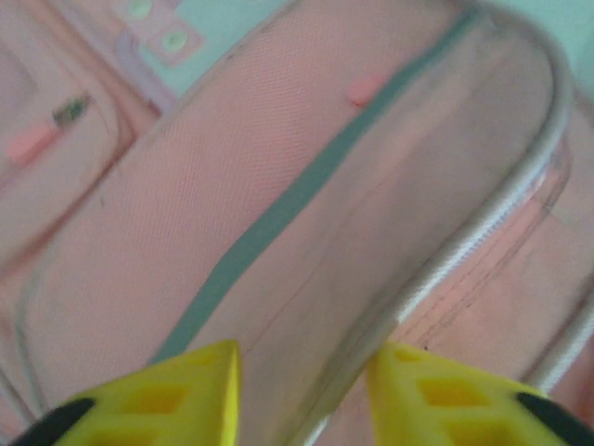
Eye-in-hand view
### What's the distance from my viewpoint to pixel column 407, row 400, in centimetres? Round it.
Pixel column 407, row 400 sits about 6 centimetres away.

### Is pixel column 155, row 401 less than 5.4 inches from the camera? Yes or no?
yes

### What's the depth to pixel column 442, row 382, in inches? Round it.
About 3 inches from the camera.

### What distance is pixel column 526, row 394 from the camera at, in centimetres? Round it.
Close to 6 centimetres.

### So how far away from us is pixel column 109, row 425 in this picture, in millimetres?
59 millimetres or so.

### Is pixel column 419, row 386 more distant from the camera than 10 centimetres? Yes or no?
no

